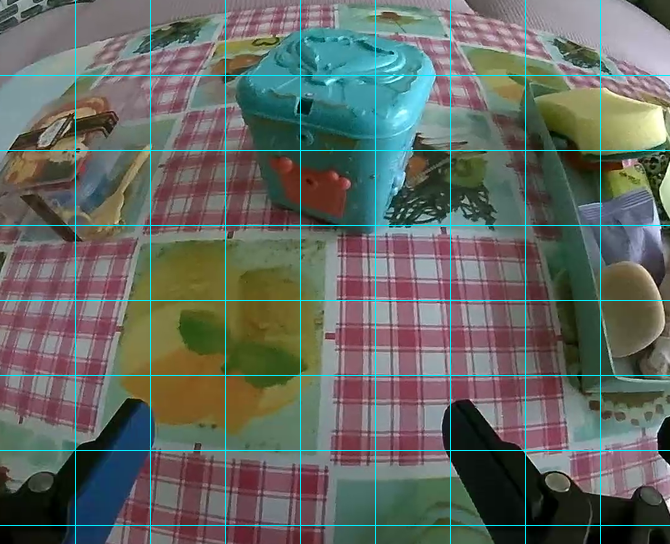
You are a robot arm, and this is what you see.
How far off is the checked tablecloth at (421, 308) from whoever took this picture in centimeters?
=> ~19.1 centimetres.
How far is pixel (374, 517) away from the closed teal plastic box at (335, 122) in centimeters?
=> ~16.5 centimetres.
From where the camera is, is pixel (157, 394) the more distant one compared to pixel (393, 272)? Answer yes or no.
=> No.
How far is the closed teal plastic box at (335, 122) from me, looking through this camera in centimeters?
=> ~14.1 centimetres.
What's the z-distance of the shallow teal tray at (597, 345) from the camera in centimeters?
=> ~15.5 centimetres.
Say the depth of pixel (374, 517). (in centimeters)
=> ~13.8 centimetres.
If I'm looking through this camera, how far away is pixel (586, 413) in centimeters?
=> ~15.9 centimetres.
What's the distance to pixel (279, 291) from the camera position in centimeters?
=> ~19.5 centimetres.
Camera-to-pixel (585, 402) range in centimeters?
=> ~16.2 centimetres.
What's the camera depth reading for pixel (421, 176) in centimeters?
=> ~23.5 centimetres.
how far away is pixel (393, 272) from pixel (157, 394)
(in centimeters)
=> ~13.9 centimetres.
